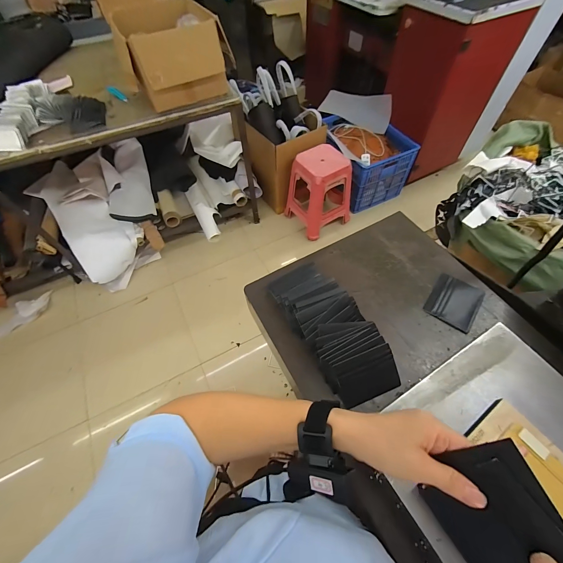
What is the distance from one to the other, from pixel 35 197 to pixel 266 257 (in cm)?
148.2

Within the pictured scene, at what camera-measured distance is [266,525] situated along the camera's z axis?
0.244 meters

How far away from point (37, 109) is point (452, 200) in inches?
71.04

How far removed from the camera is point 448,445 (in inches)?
10.15

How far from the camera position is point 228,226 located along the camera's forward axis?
1965 millimetres

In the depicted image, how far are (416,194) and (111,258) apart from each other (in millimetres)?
2164

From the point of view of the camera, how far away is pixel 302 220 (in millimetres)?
1970

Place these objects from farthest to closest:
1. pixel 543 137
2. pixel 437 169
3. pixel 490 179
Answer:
pixel 437 169 → pixel 543 137 → pixel 490 179

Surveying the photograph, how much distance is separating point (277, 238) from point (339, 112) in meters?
1.072

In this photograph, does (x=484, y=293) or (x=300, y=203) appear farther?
(x=300, y=203)

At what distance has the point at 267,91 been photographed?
168.3cm

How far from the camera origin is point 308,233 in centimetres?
183.5

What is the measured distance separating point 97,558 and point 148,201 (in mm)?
1850

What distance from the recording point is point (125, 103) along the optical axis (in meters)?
1.320

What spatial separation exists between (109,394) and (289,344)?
1.401 meters

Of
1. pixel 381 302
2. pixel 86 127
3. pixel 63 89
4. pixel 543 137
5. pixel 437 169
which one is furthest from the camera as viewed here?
pixel 437 169

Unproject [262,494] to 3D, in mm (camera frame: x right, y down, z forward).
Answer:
(-31, 334, 424)

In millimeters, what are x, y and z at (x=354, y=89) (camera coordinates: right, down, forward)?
(577, -1512, 2130)

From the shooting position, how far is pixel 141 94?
134.6 cm

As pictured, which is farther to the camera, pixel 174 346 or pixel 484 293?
pixel 174 346

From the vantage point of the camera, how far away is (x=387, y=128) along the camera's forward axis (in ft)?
6.143

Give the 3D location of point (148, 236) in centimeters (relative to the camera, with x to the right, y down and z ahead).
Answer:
(-84.2, -28.6, 172.0)

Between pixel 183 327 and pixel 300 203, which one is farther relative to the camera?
pixel 300 203
